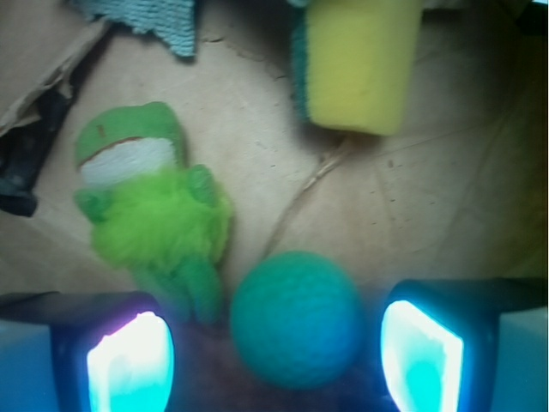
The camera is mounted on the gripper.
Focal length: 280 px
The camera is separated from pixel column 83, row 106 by 0.12 meters.
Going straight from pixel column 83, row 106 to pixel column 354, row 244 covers 0.13 meters.
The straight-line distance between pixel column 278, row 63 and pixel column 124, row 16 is 0.07 meters.
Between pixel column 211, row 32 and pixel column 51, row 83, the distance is 0.07 meters.
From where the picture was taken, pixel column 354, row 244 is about 0.12 meters away.
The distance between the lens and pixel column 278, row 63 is 0.12 meters.
